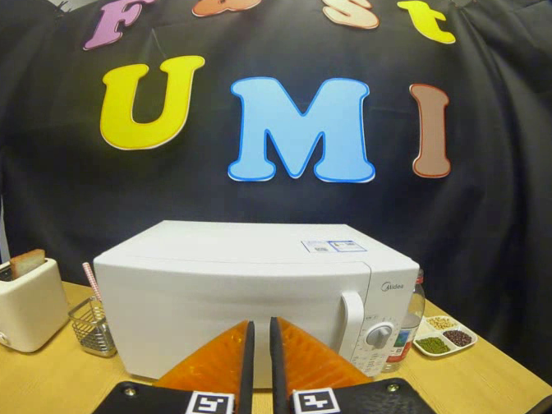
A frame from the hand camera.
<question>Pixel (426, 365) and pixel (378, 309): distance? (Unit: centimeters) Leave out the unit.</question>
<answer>23.9</answer>
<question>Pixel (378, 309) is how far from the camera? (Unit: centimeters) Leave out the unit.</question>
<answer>28.9</answer>
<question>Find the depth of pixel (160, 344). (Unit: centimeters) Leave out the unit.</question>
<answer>27.3</answer>
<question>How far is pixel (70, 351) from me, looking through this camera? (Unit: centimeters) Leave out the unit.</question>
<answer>32.2</answer>
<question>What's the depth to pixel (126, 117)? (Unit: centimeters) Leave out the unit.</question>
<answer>59.3</answer>
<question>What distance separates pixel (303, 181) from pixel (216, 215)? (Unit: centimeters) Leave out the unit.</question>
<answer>22.4</answer>
